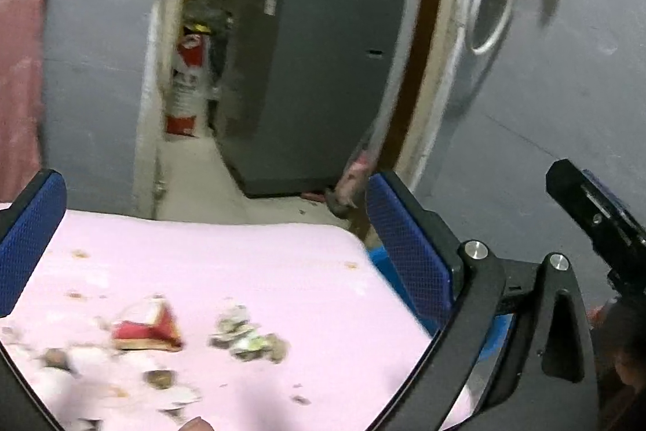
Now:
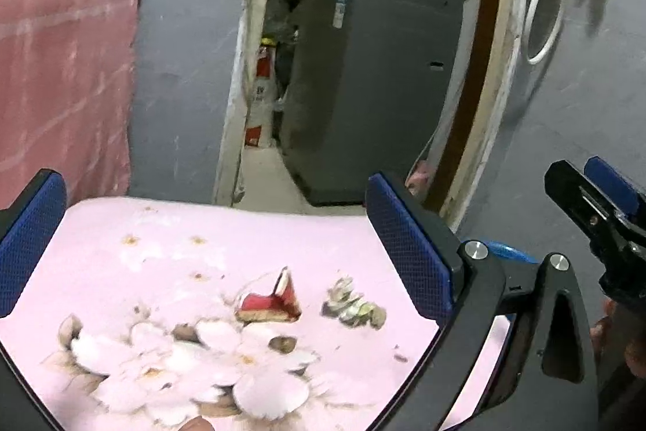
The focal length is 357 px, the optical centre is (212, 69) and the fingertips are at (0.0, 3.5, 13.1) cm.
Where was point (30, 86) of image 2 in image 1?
out of view
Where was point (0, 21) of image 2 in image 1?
out of view
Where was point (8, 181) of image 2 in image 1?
out of view
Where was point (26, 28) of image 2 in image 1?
out of view
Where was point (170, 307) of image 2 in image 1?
[43, 328]
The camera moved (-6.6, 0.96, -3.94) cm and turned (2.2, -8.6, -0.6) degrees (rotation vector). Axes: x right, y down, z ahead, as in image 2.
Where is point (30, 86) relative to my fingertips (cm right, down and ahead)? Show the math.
Same point in image 1: out of view, so can't triangulate
Depth ≈ 27.0 cm
Right of the camera ≈ -15.2 cm
Down from the camera ≈ 1.4 cm
From the fingertips = (right, down, depth) − fingertips = (-15.2, 1.4, 27.0) − (0.0, 3.5, 13.1) = (-15.2, -2.1, 13.9) cm
If I closed now, would that point be between the fingertips? no
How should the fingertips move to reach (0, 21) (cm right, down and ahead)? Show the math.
Same point in image 1: out of view, so can't triangulate
Depth ≈ 20.7 cm
Right of the camera ≈ -14.2 cm
Down from the camera ≈ -3.2 cm
From the fingertips = (right, down, depth) − fingertips = (-14.2, -3.2, 20.7) − (0.0, 3.5, 13.1) = (-14.2, -6.7, 7.6) cm
If I closed now, would that point be between the fingertips? no
